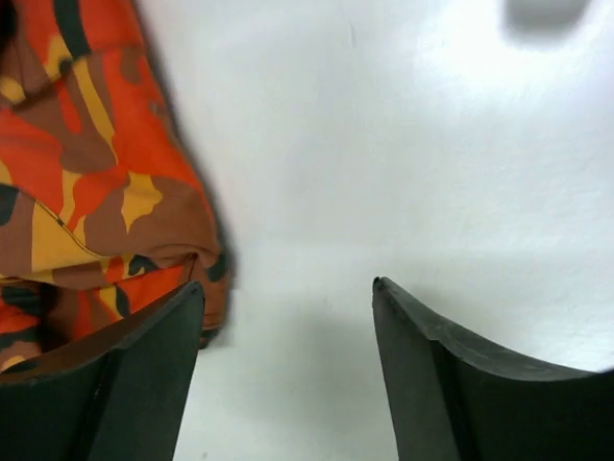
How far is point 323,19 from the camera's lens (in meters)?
0.19

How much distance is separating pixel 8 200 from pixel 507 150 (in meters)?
0.28

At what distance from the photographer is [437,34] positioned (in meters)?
0.17

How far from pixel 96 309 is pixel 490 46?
27.6 centimetres

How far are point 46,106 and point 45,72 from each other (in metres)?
0.02

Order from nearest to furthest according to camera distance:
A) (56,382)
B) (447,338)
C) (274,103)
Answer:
(56,382) < (447,338) < (274,103)

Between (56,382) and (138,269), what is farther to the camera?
(138,269)

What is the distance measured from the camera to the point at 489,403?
5.7 cm

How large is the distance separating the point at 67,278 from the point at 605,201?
289 mm

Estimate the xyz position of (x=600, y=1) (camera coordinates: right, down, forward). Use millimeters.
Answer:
(102, -80, 144)

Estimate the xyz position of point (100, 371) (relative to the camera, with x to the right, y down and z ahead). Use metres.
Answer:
(-0.038, 0.026, 0.074)

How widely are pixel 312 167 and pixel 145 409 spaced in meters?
0.14

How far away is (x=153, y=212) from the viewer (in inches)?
8.44

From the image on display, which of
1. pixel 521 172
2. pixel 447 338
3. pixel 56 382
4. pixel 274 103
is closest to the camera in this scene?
pixel 56 382

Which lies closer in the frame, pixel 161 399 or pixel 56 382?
pixel 56 382

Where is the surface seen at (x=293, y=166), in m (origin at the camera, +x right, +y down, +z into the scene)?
(-0.007, -0.032, 0.207)

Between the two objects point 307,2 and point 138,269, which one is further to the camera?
point 138,269

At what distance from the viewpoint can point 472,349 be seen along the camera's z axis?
0.08 m

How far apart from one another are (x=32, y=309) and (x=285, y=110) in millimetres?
218

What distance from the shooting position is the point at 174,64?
9.05 inches

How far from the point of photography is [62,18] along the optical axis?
0.22 metres

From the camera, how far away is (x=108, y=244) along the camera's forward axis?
22.6cm

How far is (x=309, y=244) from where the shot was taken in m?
0.21
